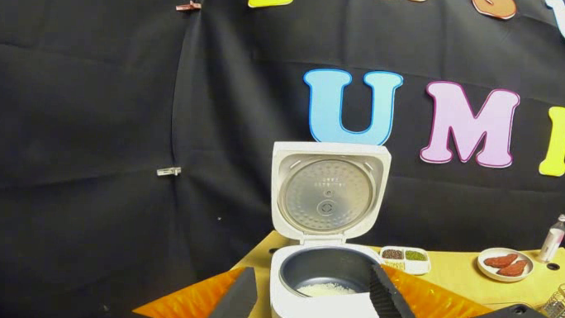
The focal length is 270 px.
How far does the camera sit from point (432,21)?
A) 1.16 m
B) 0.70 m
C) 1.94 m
B) 0.70 m
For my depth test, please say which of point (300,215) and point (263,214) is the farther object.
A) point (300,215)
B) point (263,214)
B) point (263,214)
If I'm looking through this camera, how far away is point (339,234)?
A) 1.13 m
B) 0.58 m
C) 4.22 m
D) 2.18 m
B) 0.58 m
